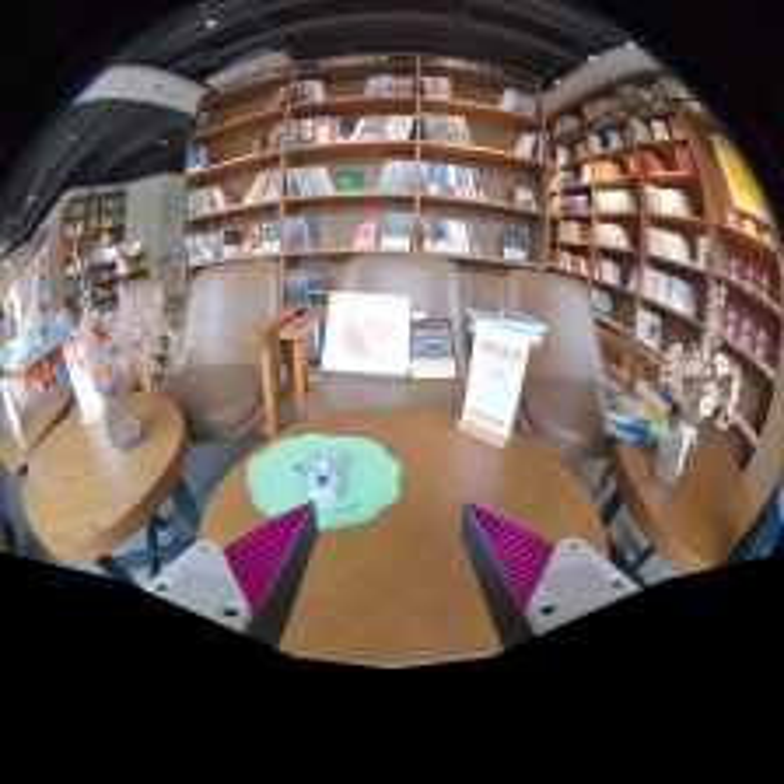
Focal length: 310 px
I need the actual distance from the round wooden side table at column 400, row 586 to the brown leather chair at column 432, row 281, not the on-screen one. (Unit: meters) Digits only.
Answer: 1.037
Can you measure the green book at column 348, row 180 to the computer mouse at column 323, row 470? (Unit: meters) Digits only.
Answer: 2.028
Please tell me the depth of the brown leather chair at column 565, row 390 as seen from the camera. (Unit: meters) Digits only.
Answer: 1.009
